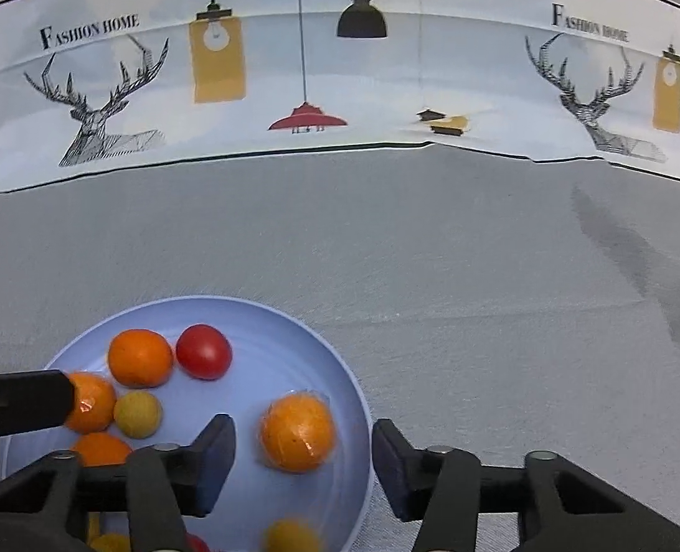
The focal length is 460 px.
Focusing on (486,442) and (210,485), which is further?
(486,442)

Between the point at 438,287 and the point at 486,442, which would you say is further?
the point at 438,287

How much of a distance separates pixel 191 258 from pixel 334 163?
163 millimetres

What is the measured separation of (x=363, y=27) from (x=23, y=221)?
417mm

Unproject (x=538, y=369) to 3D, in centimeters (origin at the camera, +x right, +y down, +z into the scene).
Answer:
(12.7, 5.7, 27.2)

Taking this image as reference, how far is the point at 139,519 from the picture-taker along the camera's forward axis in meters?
0.063

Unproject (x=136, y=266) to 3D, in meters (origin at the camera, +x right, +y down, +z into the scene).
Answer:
(-0.152, -0.010, 0.327)

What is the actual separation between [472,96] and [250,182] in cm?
30.3

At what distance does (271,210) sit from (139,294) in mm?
125

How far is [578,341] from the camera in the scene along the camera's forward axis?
0.288 meters

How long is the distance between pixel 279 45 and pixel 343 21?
0.258ft

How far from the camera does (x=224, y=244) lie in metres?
0.344

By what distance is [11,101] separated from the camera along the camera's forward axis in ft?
1.516

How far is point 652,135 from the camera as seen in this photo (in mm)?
526

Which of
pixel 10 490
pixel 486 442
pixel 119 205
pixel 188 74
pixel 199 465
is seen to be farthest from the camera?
pixel 188 74

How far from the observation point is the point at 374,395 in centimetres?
25.9

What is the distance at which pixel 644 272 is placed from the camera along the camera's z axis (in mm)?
326

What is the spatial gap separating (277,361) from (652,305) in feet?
0.957

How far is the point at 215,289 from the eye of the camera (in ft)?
1.022

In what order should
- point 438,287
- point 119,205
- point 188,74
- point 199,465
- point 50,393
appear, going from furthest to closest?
point 188,74 > point 119,205 > point 438,287 > point 50,393 > point 199,465

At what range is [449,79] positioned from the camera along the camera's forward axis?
516mm

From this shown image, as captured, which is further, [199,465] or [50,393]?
[50,393]

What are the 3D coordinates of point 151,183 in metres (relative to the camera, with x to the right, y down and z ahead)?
(-0.171, -0.088, 0.399)
